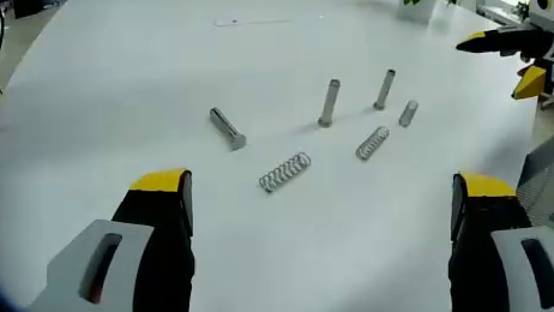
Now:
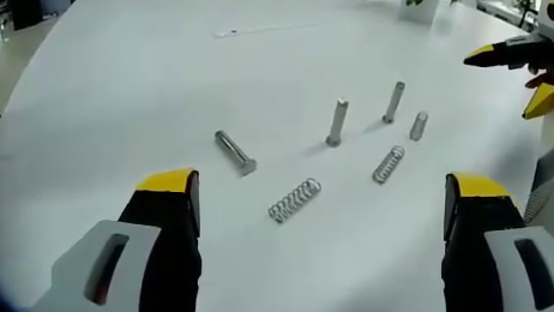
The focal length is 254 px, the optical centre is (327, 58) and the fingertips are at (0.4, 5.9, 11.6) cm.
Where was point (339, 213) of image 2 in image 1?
[327, 186]
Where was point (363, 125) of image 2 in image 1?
[355, 109]
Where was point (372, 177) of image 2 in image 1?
[356, 153]
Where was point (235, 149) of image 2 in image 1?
[228, 125]
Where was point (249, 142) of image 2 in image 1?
[242, 119]
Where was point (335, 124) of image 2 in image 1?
[326, 106]
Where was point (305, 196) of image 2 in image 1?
[295, 169]
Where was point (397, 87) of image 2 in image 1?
[388, 74]
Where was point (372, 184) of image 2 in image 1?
[356, 160]
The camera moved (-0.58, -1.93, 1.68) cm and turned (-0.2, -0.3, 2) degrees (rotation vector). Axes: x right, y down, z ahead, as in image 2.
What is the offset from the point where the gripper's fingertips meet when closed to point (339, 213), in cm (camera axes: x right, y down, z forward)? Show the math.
Match in image 1: (327, 186)
Lens distortion: too large to triangulate
Depth by eye ≈ 19.3 cm
Right of the camera ≈ 1.1 cm
Down from the camera ≈ 13.5 cm
From the fingertips = (right, down, depth) - fingertips = (1.1, 13.5, 19.3) - (0.4, 5.9, 11.6) = (0.7, 7.6, 7.7) cm
Would the fingertips close on that exact spot? no
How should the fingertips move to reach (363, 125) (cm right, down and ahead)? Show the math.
Match in image 1: (355, 109)
Lens distortion: small
Corrected for the turn = (355, 109) rotated by (0.2, 0.3, -2) degrees = (358, 107)
Disparity in y = 107 - 125 = -18 px
Pixels from centre = 107 - 58 = 49 px
Depth = (focal length * move down - pixels from centre * move ahead) / disparity = (254 * (-1.93) - 49 * 1.68) / (-18) = (-490.22 - 82.32) / (-18) = -572.54 / (-18) = 31.8 cm
Right of the camera ≈ 4.7 cm
Down from the camera ≈ 8.6 cm
From the fingertips = (right, down, depth) - fingertips = (4.7, 8.6, 31.8) - (0.4, 5.9, 11.6) = (4.3, 2.7, 20.2) cm
Would the fingertips close on that exact spot? no
